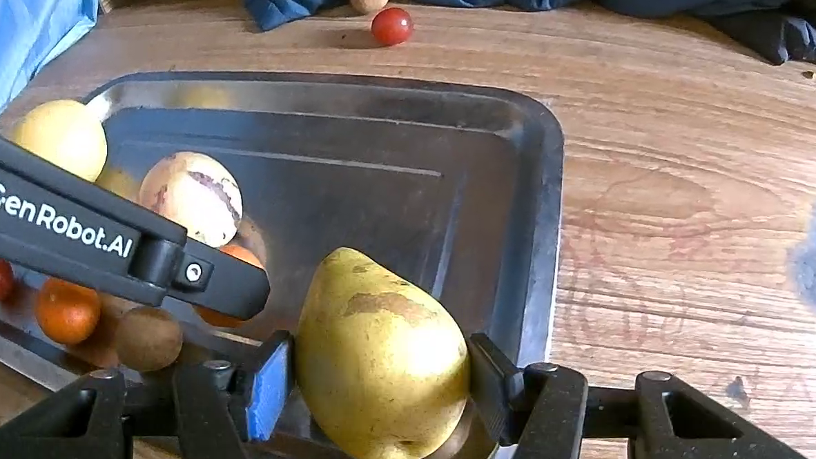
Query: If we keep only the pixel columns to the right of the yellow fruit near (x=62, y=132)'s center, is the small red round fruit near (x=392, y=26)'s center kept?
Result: yes
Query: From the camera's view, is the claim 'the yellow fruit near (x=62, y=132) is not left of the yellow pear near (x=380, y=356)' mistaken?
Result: yes
